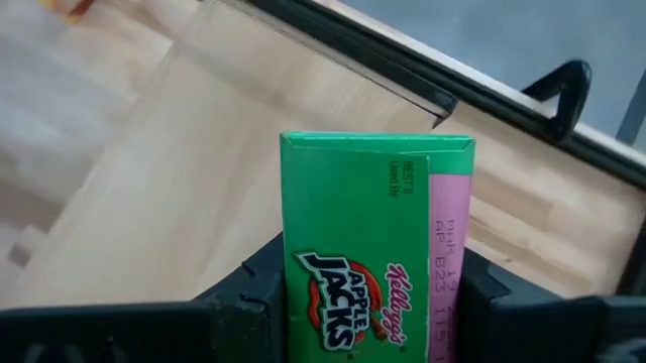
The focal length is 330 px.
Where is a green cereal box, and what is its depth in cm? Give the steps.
Position in the image: (378, 187)
Opposite edges: (285, 247), (462, 247)
Apparent span = 462 − 285 = 177 px
Physical span ≈ 3.8 cm
Distance from the camera = focal length × physical span / apparent span = 330 × 3.8 / 177 = 7.1 cm
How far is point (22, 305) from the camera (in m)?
0.22
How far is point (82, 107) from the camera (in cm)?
38.5
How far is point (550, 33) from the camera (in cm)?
128.9
